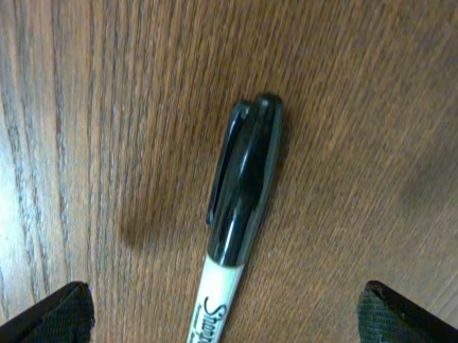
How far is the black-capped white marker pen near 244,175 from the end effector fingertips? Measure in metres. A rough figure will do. 0.03 metres in a straight line.
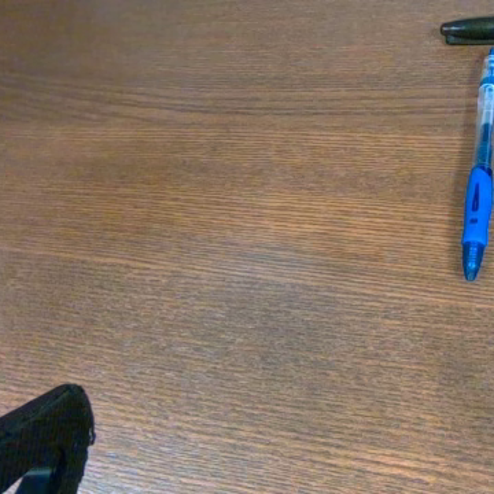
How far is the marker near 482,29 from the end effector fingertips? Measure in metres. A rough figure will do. 0.25 metres in a straight line.
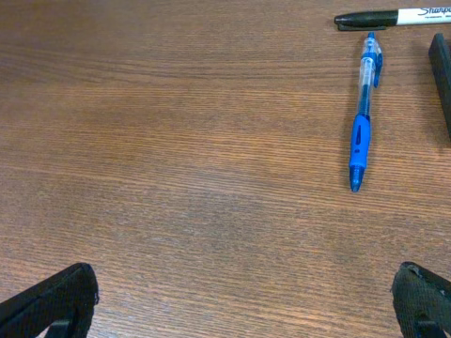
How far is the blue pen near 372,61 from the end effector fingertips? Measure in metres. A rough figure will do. 0.21 metres in a straight line.
